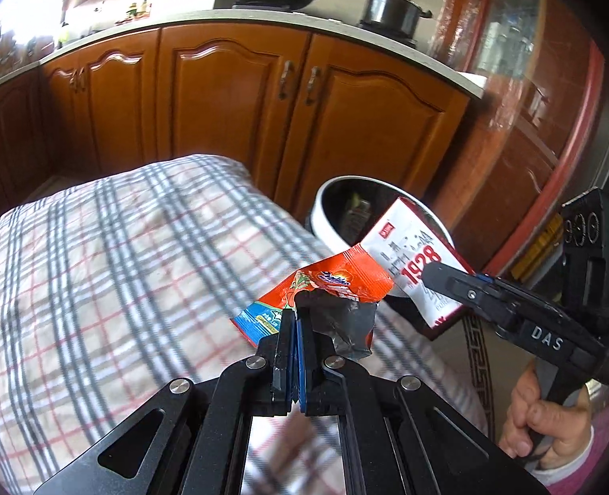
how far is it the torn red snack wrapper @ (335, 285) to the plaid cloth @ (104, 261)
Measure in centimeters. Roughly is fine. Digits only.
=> 22
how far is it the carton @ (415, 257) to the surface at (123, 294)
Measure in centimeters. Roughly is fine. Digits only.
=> 23
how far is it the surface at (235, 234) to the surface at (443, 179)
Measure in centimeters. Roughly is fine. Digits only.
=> 74
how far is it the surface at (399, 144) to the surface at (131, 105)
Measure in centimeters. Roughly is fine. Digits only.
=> 88
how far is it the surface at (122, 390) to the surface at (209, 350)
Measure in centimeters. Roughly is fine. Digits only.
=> 8
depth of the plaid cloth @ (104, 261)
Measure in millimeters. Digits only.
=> 181
